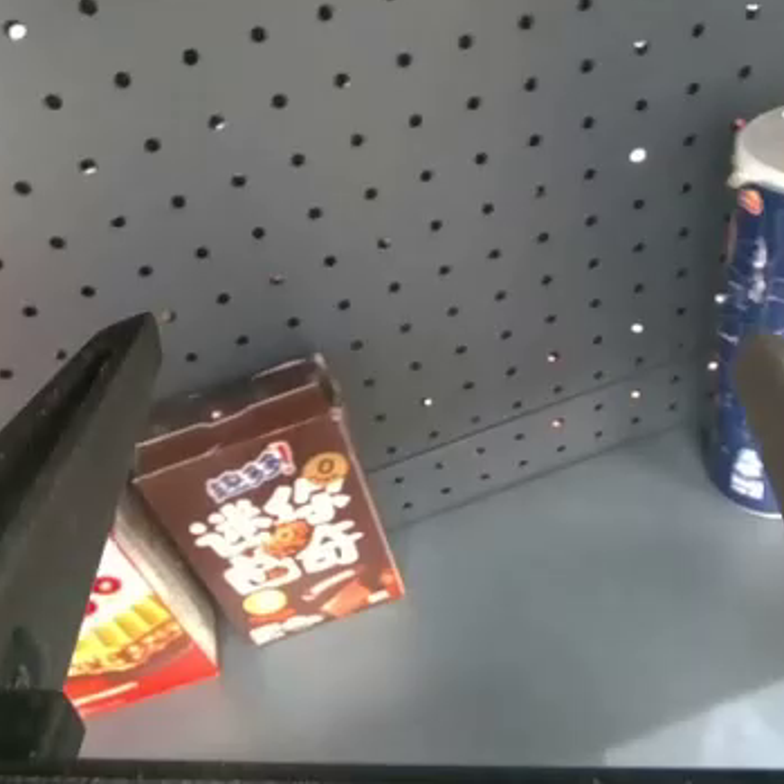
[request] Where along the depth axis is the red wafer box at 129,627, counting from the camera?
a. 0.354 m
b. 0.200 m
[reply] a.
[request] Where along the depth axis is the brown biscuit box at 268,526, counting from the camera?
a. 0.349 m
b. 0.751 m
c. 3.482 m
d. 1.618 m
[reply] a.
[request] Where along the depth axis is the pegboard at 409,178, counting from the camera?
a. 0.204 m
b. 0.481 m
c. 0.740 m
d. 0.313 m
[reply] d.
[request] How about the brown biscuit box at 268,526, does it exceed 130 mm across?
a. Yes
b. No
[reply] b.
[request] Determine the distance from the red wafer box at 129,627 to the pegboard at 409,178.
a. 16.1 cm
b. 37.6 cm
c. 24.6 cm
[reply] c.
